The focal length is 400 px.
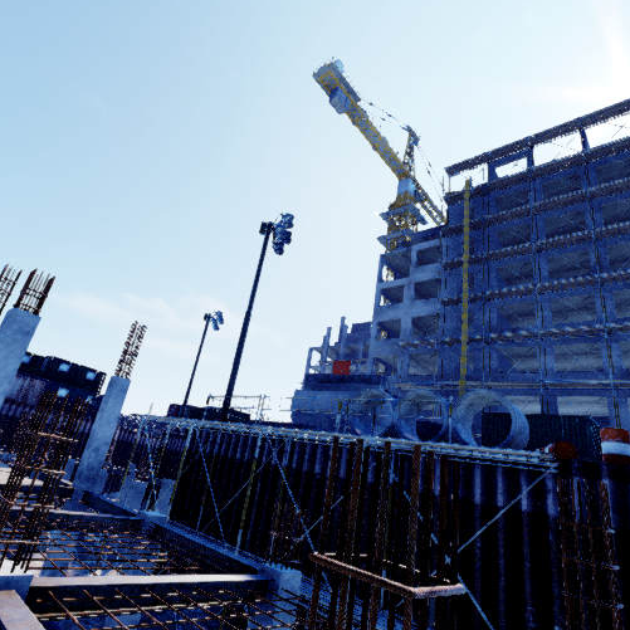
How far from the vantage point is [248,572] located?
8.12 m

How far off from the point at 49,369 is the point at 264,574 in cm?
4027

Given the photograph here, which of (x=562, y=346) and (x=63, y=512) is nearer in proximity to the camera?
(x=63, y=512)

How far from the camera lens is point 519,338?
34.5m

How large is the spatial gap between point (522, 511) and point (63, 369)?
43.0 metres

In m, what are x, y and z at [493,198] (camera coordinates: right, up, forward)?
(17.67, 11.73, 41.79)

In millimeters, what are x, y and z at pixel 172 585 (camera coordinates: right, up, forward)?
(-2231, -4213, 6175)

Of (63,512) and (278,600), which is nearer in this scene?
(278,600)

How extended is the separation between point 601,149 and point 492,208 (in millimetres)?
9206

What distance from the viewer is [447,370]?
3757 cm

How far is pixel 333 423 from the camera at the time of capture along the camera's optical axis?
1783 cm

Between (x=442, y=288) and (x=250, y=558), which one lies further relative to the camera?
(x=442, y=288)

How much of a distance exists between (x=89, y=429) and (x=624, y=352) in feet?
151

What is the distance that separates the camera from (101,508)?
12757 mm

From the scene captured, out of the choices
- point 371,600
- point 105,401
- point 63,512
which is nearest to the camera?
point 371,600

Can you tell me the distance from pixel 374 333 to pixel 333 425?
27.0 m

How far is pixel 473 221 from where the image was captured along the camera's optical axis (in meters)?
40.3

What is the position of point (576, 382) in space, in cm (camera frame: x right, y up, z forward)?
(1818, -473, 3006)

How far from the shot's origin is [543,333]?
32.2m

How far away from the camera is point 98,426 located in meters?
14.6

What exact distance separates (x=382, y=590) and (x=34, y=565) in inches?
596

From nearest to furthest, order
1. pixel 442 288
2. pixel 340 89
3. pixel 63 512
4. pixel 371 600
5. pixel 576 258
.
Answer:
1. pixel 371 600
2. pixel 63 512
3. pixel 576 258
4. pixel 442 288
5. pixel 340 89

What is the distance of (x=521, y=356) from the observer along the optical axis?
37679 mm
